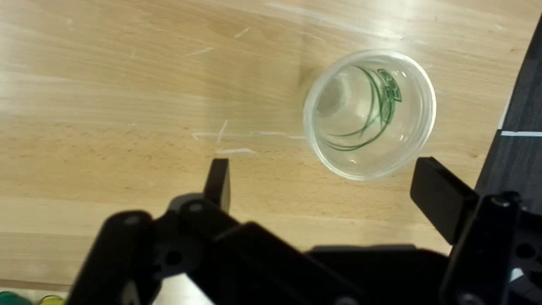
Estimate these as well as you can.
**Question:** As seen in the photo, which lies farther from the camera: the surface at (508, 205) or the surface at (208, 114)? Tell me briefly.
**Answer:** The surface at (208, 114) is further away.

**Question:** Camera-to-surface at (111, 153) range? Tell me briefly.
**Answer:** 13.5 in or so.

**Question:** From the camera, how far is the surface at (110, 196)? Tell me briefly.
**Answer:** Depth: 14.0 in.

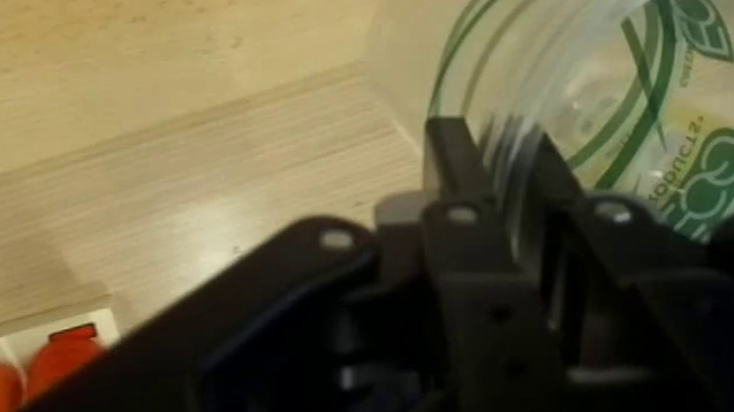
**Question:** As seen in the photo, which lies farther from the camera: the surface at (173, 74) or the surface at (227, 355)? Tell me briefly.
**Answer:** The surface at (173, 74) is further away.

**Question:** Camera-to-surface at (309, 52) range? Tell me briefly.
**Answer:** 15.2 in or so.

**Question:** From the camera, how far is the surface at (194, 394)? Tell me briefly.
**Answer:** Depth: 3.6 in.

